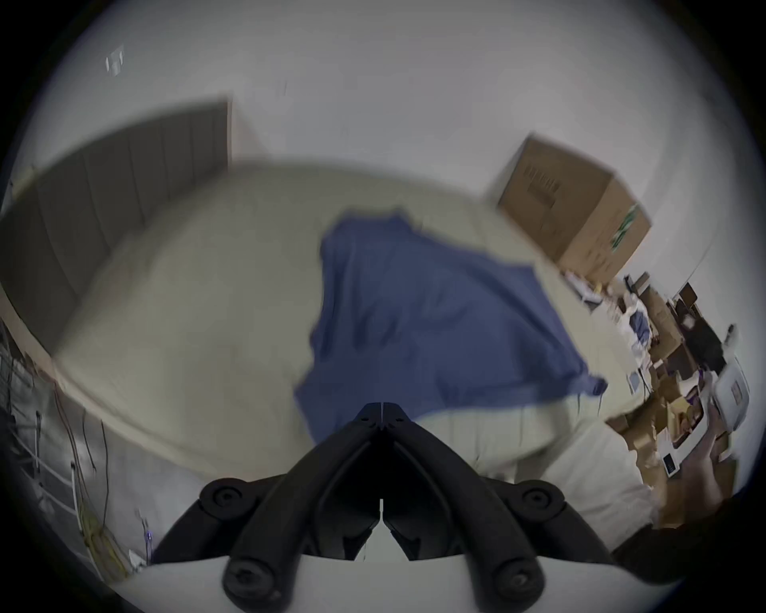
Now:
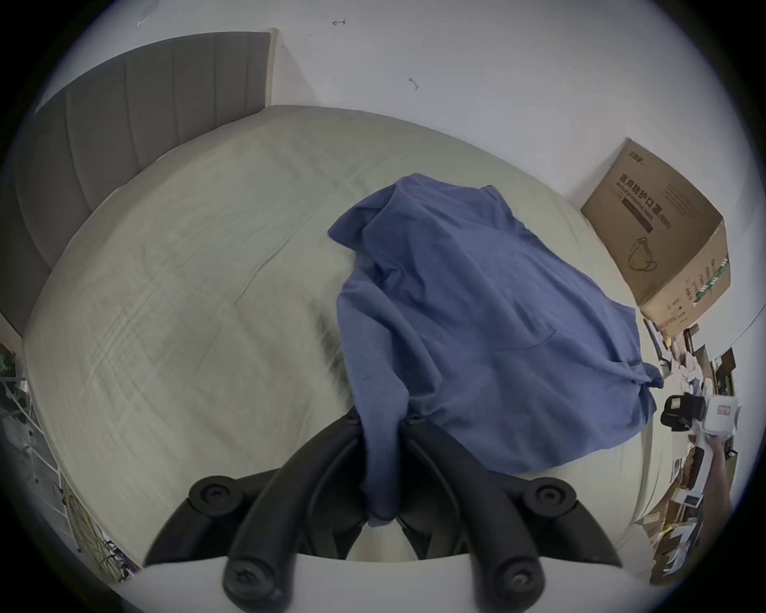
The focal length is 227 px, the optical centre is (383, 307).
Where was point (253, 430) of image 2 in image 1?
[284, 316]
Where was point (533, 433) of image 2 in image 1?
[423, 308]
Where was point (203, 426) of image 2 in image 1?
[257, 321]
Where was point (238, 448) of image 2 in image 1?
[277, 325]
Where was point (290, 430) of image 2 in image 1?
[301, 312]
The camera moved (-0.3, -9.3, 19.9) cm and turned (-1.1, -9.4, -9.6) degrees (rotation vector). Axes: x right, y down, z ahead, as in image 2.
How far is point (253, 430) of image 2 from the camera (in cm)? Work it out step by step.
Match in image 1: (284, 316)
Lens distortion: too large to triangulate
Depth ≈ 11.9 cm
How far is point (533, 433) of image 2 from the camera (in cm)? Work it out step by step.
Match in image 1: (423, 308)
Lens distortion: too large to triangulate
Depth ≈ 14.1 cm
